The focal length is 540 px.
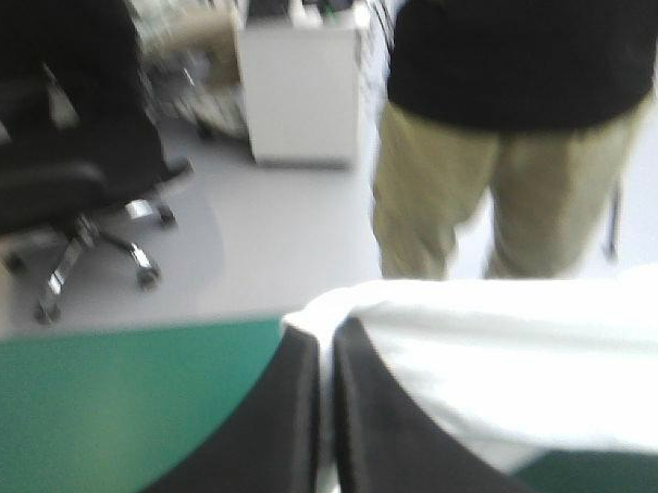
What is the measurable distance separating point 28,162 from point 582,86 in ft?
4.48

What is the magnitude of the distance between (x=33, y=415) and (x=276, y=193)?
1554mm

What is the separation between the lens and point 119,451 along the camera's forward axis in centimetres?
43.0

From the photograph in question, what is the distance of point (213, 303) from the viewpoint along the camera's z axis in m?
1.60

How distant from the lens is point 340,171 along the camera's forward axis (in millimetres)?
2051

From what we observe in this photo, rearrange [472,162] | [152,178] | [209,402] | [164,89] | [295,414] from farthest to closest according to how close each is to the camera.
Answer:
[164,89] → [152,178] → [472,162] → [209,402] → [295,414]

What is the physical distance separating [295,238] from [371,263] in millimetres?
278

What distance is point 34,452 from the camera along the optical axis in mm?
433

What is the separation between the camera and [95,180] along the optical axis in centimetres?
131.5

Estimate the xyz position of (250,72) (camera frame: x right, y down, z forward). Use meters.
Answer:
(-0.262, -0.586, 1.773)

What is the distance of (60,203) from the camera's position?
1.31 meters

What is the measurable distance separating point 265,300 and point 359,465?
5.077ft

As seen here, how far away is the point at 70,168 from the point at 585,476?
4.097 ft

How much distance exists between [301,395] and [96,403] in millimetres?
437

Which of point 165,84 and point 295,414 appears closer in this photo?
point 295,414

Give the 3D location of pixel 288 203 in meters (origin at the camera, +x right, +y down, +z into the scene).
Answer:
(-0.145, -0.155, 1.926)

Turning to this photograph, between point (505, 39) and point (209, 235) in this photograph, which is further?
point (209, 235)

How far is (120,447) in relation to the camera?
1.420 feet

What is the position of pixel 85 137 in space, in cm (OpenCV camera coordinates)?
(-70.6, -31.8, 154.5)

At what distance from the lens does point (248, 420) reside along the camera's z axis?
0.259 ft

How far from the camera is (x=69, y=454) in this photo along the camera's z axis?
1.413ft

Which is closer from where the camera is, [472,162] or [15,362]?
[15,362]

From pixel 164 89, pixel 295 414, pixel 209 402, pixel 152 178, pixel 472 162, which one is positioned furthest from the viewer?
pixel 164 89
